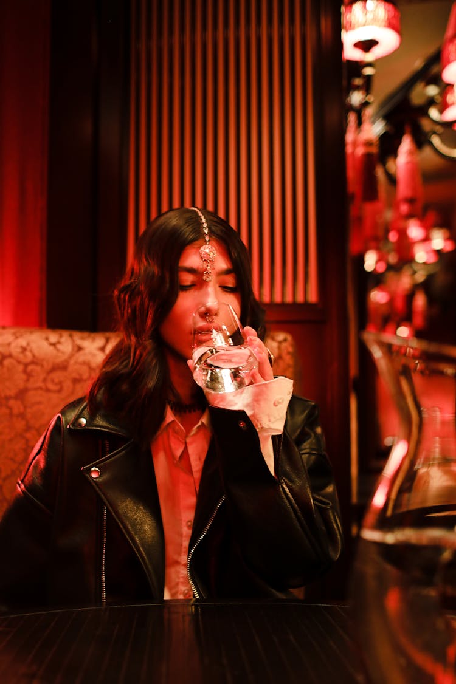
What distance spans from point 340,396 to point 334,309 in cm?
34

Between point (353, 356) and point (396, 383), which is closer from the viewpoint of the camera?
point (396, 383)

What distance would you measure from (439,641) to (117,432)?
118cm

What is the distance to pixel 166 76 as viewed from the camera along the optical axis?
267 cm

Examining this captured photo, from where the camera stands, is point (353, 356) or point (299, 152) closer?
point (299, 152)

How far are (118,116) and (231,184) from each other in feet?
1.74

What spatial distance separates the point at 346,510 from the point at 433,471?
200 centimetres

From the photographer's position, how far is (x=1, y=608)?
137 centimetres

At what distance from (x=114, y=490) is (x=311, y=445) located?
0.51 meters

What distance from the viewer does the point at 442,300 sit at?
1123cm

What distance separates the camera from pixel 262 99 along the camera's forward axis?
2.65m

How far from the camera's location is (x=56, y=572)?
1.41 m

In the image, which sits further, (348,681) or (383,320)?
(383,320)

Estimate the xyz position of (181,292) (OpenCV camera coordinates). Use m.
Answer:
(-0.12, -0.12, 1.58)

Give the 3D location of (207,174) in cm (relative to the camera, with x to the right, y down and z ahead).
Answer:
(-9, -71, 269)

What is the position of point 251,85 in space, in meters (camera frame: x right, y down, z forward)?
(0.10, -1.07, 2.65)

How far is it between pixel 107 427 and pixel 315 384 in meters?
1.16

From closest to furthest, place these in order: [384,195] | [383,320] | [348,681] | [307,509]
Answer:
1. [348,681]
2. [307,509]
3. [384,195]
4. [383,320]

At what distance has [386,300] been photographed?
11750 millimetres

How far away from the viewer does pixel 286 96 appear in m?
2.62

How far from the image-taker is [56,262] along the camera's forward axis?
7.98 feet

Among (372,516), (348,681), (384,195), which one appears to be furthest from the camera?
(384,195)

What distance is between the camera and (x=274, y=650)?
0.77 meters
